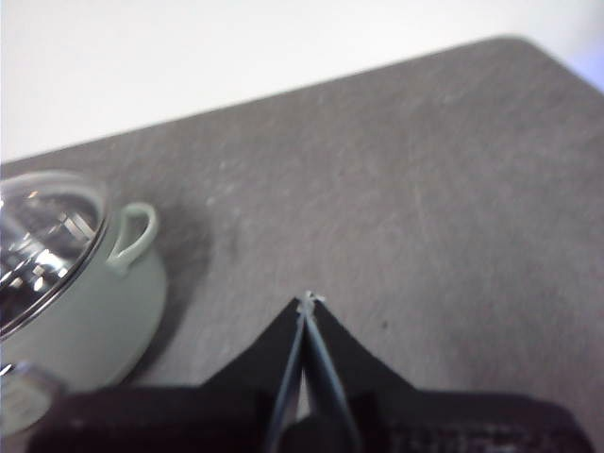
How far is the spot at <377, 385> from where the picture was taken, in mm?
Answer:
80 mm from the camera.
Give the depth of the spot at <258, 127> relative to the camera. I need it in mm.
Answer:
Close to 693 mm.
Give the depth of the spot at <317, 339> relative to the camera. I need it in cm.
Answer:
I'd say 10.0 cm.
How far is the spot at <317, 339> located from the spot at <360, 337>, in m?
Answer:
About 0.302 m.
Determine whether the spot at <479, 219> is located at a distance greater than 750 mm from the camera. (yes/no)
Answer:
No.
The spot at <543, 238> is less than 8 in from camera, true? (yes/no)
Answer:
No.
